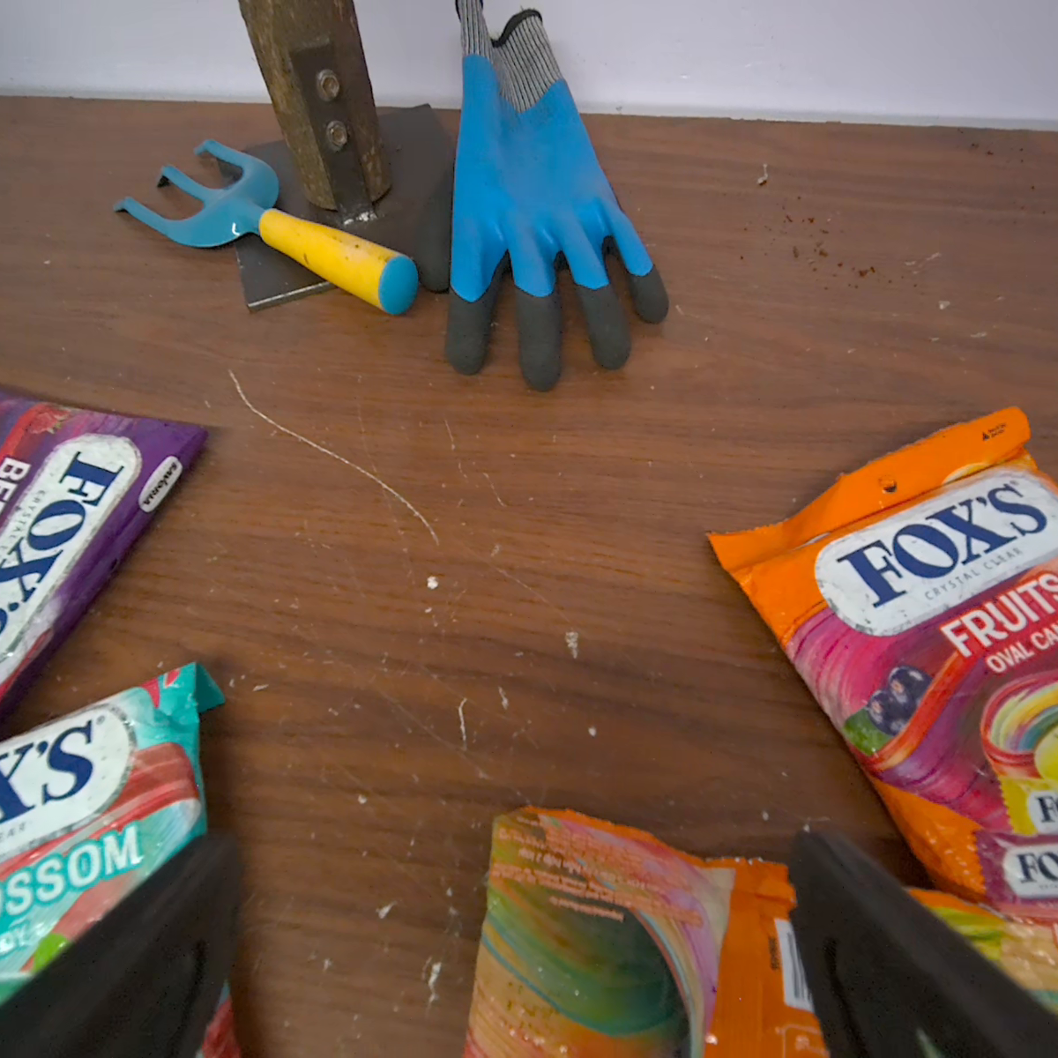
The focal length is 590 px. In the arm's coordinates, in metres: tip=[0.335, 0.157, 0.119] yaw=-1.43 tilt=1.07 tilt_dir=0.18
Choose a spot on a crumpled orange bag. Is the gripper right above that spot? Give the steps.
Crumpled orange bag: at (605, 925)
Going straight down, the gripper lands at: (511, 915)
Gap right in the picture ≈ 0.026 m
Gap up in the picture ≈ -0.003 m
Picture right, in the arm's axes = (cos(yaw), sin(yaw)) = (cos(-1.43), sin(-1.43)) = (0.140, -0.990)
Picture up, in the arm's axes = (-sin(yaw), cos(yaw)) = (0.990, 0.140)
Move = gap right × picture right + gap up × picture up = 0.026 × (0.140, -0.990) + (-0.003) × (0.990, 0.140) = (0.001, -0.026) m
New position = tip + move = (0.335, 0.157) + (0.001, -0.026) = (0.336, 0.131) m
Distance to move = √(0.001² + (-0.026)²) = 0.026 m
Lined up (within 0.02 m)? 0.026 ≥ 0.02, so no
